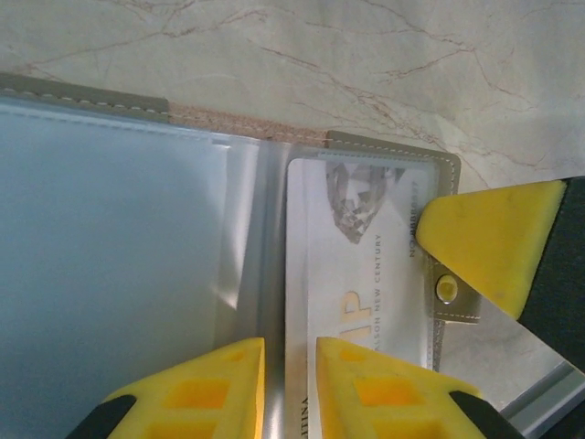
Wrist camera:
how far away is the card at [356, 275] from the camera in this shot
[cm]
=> The depth is 10.5 cm.
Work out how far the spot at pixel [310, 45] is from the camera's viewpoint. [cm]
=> Maybe 9.6 cm.
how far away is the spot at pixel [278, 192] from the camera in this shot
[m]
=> Close to 0.092 m.
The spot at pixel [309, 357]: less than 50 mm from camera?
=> no
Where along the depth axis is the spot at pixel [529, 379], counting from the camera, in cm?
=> Roughly 18.0 cm.
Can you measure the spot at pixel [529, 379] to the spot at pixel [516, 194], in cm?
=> Somewhere around 14.1 cm.
